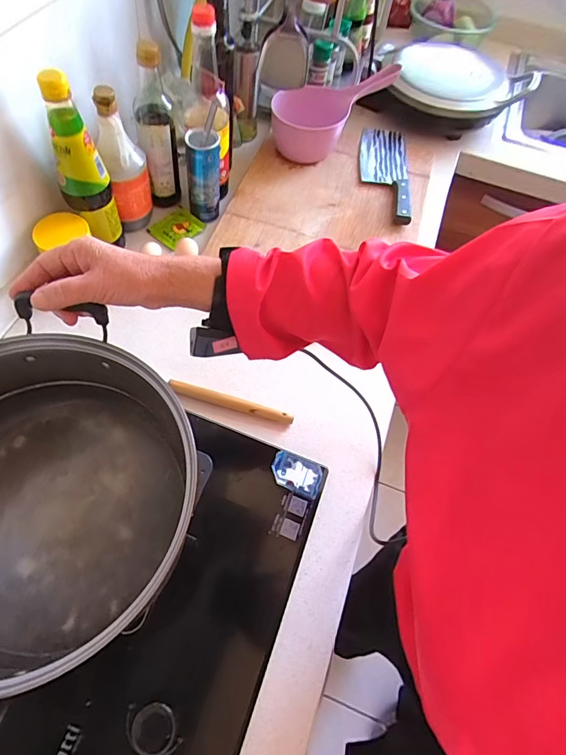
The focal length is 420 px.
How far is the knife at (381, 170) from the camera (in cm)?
78.6
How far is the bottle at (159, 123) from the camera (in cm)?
66.9
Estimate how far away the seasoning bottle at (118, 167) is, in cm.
66.0
